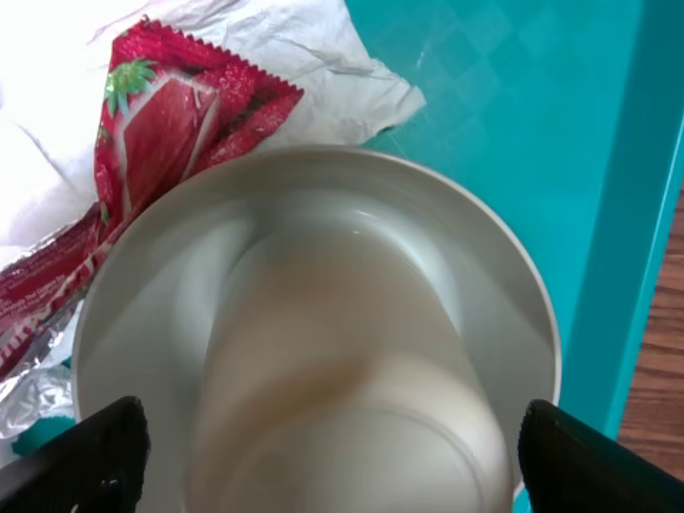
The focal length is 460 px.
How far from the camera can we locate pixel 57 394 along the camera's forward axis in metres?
0.150

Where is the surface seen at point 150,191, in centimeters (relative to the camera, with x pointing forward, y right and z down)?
(12.3, -5.1, -1.7)

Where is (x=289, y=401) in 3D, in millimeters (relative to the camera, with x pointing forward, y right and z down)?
(72, -8, 23)

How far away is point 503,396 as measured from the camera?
0.425ft

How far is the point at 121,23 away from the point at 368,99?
0.075 meters

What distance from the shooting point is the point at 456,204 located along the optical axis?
0.117 meters

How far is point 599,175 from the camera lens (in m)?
0.158

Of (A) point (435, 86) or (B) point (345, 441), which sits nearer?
(B) point (345, 441)

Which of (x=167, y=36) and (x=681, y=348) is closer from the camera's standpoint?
(x=167, y=36)

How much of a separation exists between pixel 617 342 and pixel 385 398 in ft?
0.396

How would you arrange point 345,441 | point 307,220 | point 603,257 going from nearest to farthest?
point 345,441 → point 307,220 → point 603,257

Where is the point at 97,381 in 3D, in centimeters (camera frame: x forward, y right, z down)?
(11.3, -6.1, 3.1)

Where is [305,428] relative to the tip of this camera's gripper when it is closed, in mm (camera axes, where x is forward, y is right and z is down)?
(-23, -3, -8)

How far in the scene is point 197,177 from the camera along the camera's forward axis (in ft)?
0.341

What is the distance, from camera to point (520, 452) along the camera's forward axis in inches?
3.82

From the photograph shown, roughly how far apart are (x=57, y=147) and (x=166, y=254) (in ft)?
0.163

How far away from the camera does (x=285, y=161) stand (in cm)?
10.4

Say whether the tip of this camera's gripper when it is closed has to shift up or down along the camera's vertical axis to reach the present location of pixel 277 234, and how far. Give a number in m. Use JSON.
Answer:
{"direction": "up", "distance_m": 0.041}

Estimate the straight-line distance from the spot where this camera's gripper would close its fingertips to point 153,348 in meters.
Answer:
0.060

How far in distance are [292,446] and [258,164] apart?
0.199 ft

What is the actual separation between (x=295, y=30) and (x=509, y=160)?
8.0 cm

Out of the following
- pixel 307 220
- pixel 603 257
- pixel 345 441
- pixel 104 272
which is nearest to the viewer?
pixel 345 441

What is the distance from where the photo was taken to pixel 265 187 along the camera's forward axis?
0.115 metres

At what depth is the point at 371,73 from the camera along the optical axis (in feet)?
0.463

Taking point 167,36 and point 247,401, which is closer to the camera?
point 247,401

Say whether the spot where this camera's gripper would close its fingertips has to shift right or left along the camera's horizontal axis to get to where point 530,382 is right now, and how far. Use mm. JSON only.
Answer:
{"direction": "right", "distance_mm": 53}
